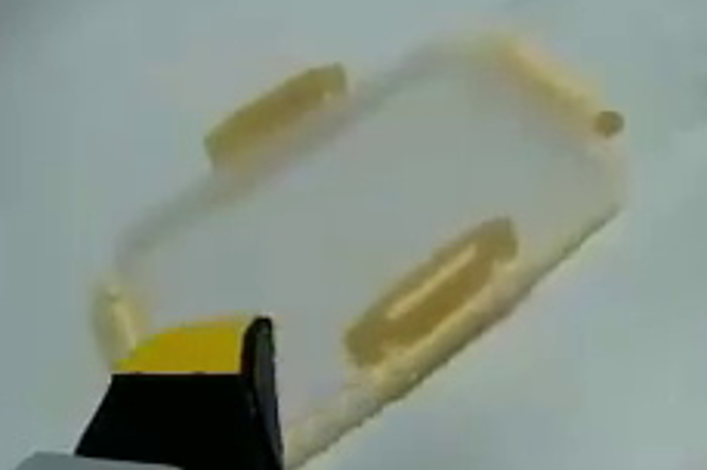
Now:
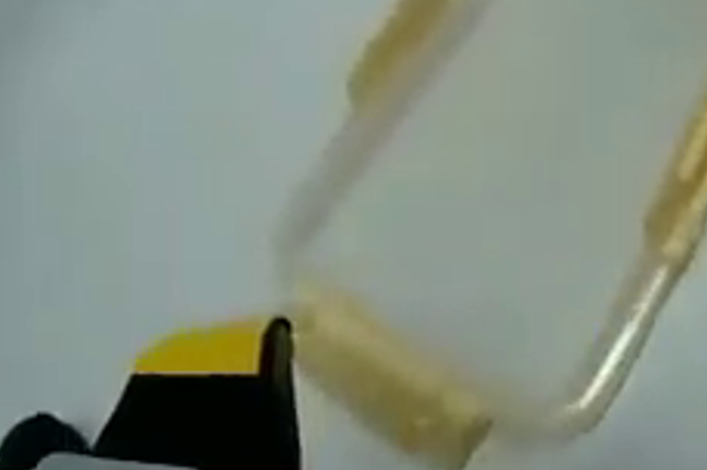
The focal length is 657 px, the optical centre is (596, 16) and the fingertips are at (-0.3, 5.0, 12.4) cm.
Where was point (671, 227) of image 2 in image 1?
[379, 356]
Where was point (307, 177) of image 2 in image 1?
[159, 206]
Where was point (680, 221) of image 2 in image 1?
[391, 354]
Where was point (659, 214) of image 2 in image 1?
[359, 338]
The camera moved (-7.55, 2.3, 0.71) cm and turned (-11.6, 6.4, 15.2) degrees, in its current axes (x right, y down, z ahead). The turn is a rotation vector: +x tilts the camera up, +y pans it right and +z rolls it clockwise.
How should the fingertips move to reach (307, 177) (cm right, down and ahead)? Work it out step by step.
Match in image 1: (159, 206)
Lens distortion: too large to triangulate
Estimated depth ~ 19.8 cm
Right of the camera ~ -9.6 cm
Down from the camera ~ 5.3 cm
From the fingertips = (right, down, depth) - fingertips = (-9.6, 5.3, 19.8) - (-0.3, 5.0, 12.4) = (-9.3, 0.3, 7.4) cm
Between the fingers? no
